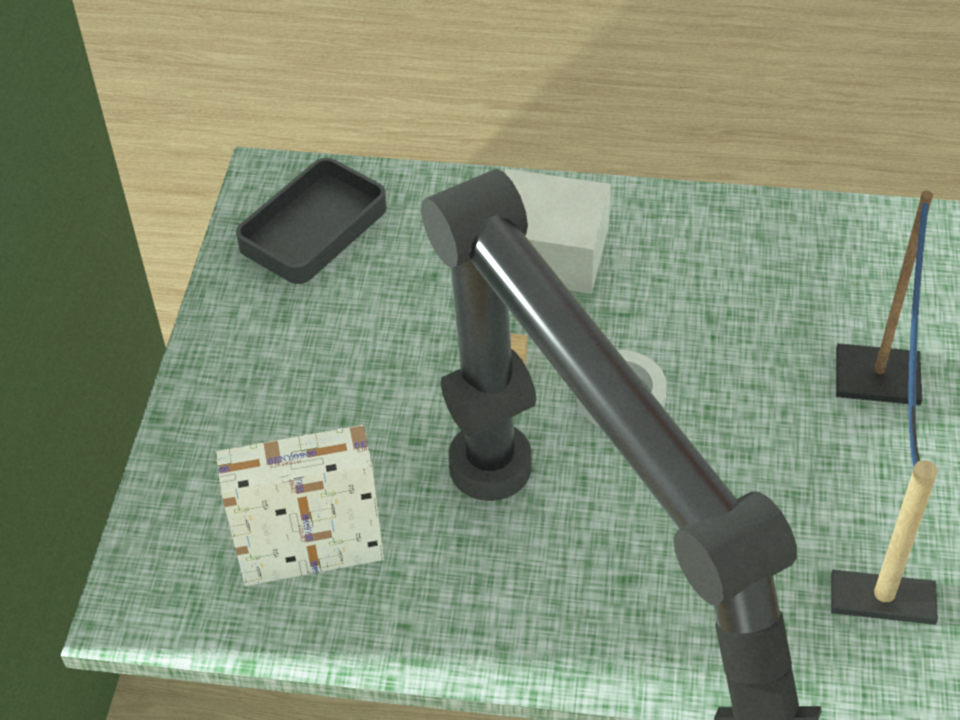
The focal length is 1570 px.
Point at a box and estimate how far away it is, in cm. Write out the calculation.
Location: (301, 504)
Endpoints: (228, 519), (374, 492)
Size in the image = sqrt((374 - 228)^2 + (519 - 492)^2) = 148 px
True size: about 15.7 cm
Distance from the camera = focal length * true size / size in the image = 1570 * 15.7 / 148 = 166.5 cm
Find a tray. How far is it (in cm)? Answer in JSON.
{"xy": [311, 220], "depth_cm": 212.8}
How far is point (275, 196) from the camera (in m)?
2.118
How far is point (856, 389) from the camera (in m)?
1.903
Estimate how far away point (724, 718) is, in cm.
144.7
